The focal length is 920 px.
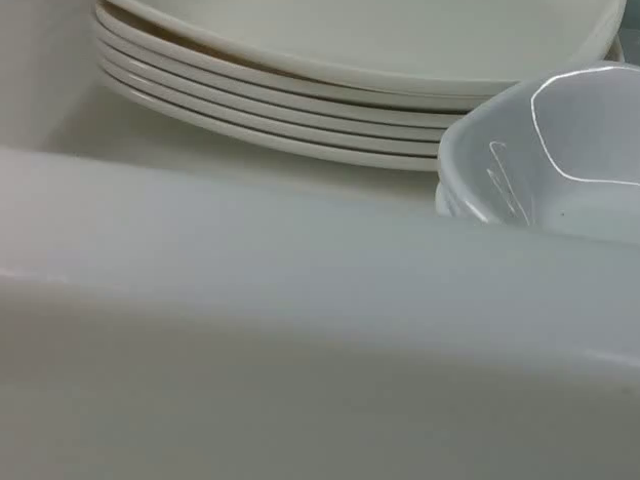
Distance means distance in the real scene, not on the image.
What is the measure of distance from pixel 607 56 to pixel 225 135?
0.597ft

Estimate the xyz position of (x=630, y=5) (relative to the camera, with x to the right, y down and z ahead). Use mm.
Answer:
(197, -150, 574)

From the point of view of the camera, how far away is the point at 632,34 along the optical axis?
22.66 inches

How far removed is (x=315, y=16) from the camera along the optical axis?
0.446m

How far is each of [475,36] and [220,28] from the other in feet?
0.388

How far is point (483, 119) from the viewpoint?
263mm

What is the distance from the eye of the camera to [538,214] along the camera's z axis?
269mm

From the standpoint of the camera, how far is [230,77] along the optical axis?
0.388m

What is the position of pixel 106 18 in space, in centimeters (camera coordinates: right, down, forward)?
(-8.8, -9.2, 40.6)

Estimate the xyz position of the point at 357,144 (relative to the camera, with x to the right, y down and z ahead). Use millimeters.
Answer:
(16, -40, 391)

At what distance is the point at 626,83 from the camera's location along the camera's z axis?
0.958 ft

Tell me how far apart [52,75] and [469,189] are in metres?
0.262

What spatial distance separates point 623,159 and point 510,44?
0.157 meters

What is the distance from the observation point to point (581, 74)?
290mm

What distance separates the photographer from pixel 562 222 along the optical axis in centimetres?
26.9

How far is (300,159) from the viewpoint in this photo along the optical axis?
0.425m

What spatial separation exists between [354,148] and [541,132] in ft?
0.412

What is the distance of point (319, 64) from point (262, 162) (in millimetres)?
69
